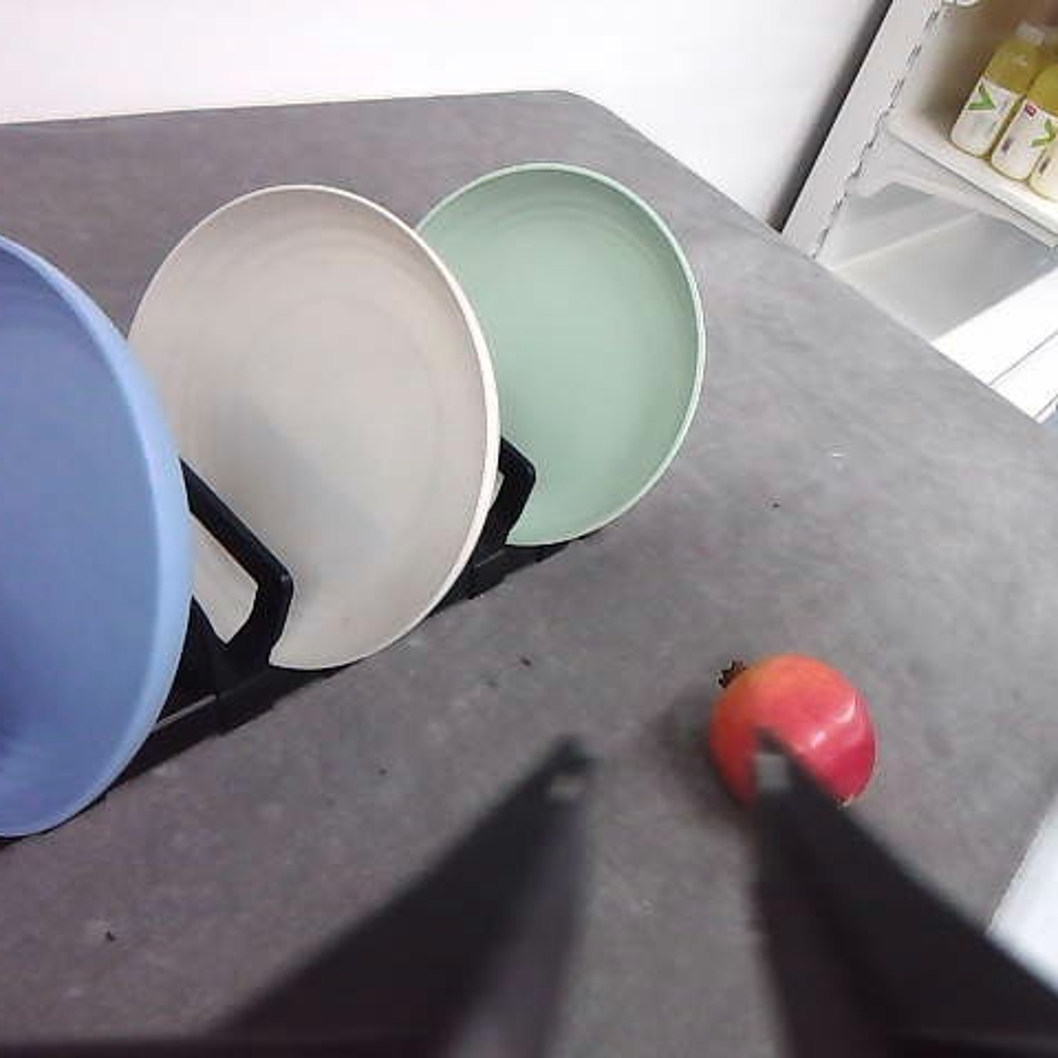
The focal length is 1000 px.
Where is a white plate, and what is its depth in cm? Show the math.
Position in the image: (314, 351)
Endpoints: (243, 196), (428, 611)
Apparent size = √((428 - 243)² + (611 - 196)²) = 454 px
True size ≈ 19.7 cm
Distance from the camera = focal length × true size / apparent size = 1000 × 19.7 / 454 = 43.4 cm
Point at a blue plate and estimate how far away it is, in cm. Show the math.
Position in the image: (62, 563)
Endpoints: (62, 276), (62, 818)
Apparent size = 818 - 276 = 542 px
True size ≈ 17.1 cm
Distance from the camera = focal length × true size / apparent size = 1000 × 17.1 / 542 = 31.5 cm
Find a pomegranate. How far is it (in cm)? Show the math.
Position in the image: (787, 695)
Endpoints: (710, 728), (873, 728)
Apparent size = 873 - 710 = 163 px
True size ≈ 7.8 cm
Distance from the camera = focal length × true size / apparent size = 1000 × 7.8 / 163 = 47.9 cm
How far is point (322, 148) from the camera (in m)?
0.814
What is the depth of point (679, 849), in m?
0.472
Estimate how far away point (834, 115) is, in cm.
167.1
